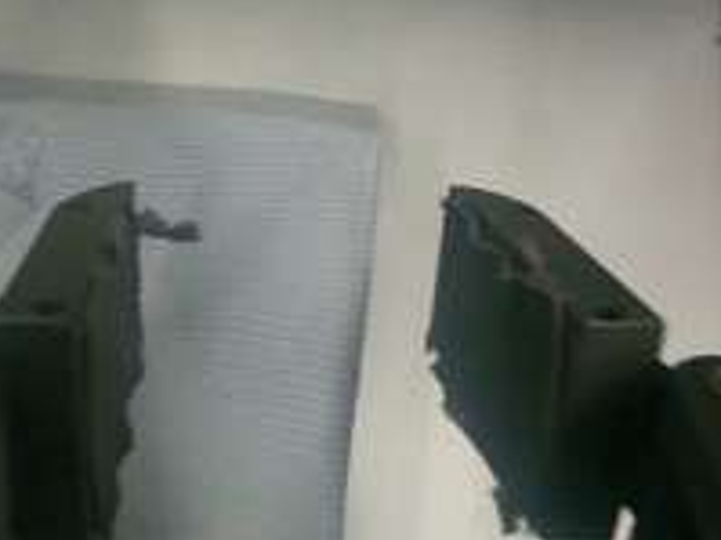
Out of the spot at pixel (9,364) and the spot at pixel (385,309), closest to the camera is the spot at pixel (9,364).
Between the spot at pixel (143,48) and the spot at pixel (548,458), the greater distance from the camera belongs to the spot at pixel (143,48).
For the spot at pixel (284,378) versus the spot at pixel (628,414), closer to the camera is the spot at pixel (628,414).
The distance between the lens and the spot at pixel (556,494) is 8.5 centimetres.
